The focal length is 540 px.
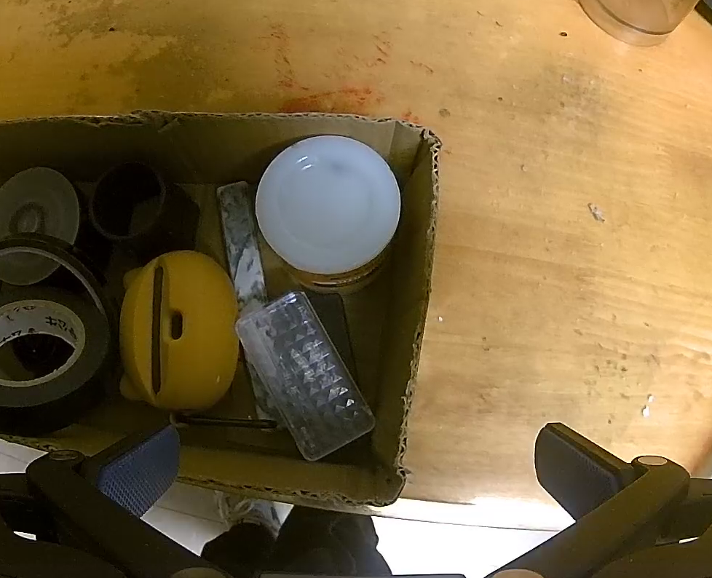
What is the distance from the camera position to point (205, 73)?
0.289 m

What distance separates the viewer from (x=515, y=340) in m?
0.260

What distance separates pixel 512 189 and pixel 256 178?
0.429 feet

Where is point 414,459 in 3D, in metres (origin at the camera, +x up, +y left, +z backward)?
(-0.081, -0.028, -0.251)

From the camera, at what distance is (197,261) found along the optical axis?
0.229 m

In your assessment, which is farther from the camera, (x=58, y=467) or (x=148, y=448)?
(x=148, y=448)

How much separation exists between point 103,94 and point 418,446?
26.6cm

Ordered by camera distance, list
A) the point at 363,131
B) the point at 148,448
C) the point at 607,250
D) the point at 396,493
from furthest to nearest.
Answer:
the point at 607,250 > the point at 363,131 > the point at 396,493 > the point at 148,448

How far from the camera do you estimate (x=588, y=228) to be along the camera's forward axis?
0.271 metres

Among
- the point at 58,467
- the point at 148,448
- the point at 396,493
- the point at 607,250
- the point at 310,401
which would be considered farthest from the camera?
the point at 607,250

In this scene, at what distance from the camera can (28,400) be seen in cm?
17.6

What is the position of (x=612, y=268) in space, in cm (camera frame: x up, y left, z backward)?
(1.1, -13.5, -26.7)

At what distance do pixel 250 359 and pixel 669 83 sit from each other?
0.980ft

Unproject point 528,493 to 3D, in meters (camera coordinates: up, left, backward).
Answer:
(-0.100, -0.085, -0.246)

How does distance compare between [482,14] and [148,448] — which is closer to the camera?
[148,448]

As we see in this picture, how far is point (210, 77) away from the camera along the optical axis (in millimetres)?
289

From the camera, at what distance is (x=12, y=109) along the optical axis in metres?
0.289

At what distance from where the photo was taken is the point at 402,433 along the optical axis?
0.174 m

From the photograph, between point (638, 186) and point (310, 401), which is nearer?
point (310, 401)

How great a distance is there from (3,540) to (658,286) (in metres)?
0.299

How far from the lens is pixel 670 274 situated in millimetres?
266

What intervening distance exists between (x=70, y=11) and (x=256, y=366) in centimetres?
28.1

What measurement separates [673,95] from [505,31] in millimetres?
115
